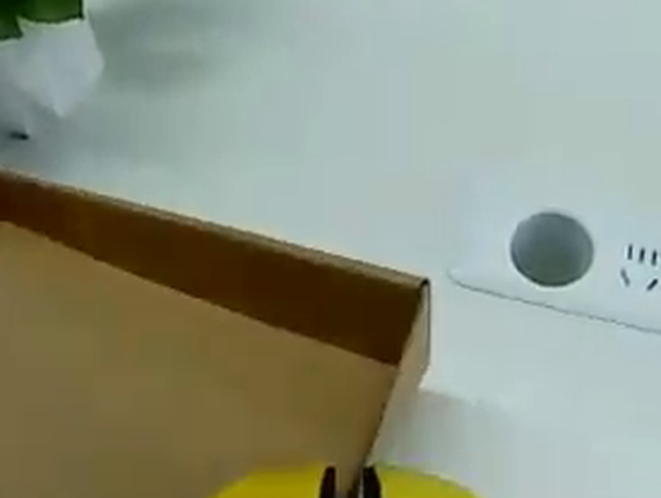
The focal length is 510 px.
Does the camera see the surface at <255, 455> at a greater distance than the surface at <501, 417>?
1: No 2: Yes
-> 1: No
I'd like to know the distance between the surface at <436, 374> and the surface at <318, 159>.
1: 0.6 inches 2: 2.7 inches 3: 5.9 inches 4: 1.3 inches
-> 3: 5.9 inches
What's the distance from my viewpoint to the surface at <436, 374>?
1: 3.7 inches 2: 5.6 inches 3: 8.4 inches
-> 3: 8.4 inches
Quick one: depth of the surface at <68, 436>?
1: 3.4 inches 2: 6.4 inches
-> 2: 6.4 inches
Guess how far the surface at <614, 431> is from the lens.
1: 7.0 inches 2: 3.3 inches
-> 1: 7.0 inches
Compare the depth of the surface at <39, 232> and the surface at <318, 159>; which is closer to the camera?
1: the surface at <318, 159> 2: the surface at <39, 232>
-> 2: the surface at <39, 232>
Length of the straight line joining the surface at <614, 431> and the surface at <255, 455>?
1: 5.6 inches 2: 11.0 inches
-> 1: 5.6 inches
